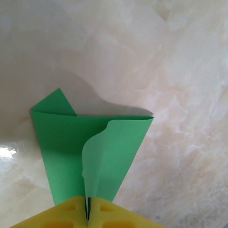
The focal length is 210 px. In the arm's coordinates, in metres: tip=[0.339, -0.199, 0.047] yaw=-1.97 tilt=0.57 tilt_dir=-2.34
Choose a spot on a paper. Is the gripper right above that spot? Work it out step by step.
Paper: at (60, 145)
Spot straight below the gripper: (59, 165)
Error right in the image ~ 0.002 m
Error up in the image ~ 0.013 m
Image right, in the arm's axes = (cos(yaw), sin(yaw)) = (cos(-1.97), sin(-1.97)) = (-0.389, -0.921)
Image up, in the arm's axes = (-sin(yaw), cos(yaw)) = (0.921, -0.389)
Move = error right * image right + error up * image up = 0.002 * (-0.389, -0.921) + 0.013 * (0.921, -0.389) = (0.011, -0.007) m
New position = tip + move = (0.339, -0.199) + (0.011, -0.007) = (0.350, -0.206) m
Distance to move = sqrt(0.011**2 + (-0.007)**2) = 0.013 m
Lined up (within 0.02 m)? 0.013 < 0.02, so yes
